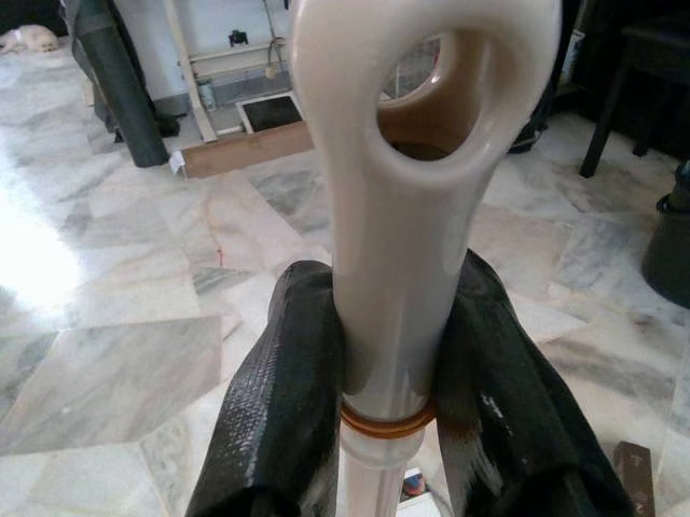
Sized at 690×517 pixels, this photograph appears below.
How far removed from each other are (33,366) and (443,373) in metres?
1.213

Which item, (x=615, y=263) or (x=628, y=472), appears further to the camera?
(x=615, y=263)

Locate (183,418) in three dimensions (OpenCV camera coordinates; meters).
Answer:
(-0.336, 0.331, 0.899)

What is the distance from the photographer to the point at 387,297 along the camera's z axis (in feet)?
0.221

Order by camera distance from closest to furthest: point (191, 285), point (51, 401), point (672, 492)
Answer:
point (672, 492) < point (51, 401) < point (191, 285)

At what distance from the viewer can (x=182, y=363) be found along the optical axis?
99.6 cm

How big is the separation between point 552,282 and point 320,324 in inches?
45.95

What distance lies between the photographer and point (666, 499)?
2.486 feet

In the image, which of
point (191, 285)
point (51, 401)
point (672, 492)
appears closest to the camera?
point (672, 492)

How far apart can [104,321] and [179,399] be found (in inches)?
13.26

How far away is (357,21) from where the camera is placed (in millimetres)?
64

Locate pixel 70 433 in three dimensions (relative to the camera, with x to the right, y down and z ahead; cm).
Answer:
(-56.1, 35.7, 88.8)

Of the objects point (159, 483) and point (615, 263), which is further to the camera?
point (615, 263)

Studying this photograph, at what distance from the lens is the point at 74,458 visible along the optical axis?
2.790 feet

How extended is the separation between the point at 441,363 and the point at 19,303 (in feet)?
4.618

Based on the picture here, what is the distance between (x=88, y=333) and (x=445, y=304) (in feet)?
3.964

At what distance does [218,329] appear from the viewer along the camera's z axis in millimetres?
1064

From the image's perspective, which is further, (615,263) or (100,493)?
(615,263)

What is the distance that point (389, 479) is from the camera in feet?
0.413

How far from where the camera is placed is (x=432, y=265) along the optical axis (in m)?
0.065

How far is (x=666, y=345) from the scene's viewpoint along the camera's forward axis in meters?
0.963

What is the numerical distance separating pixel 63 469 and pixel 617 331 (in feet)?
3.899

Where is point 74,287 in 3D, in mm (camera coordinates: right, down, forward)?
(-748, 82, 1202)
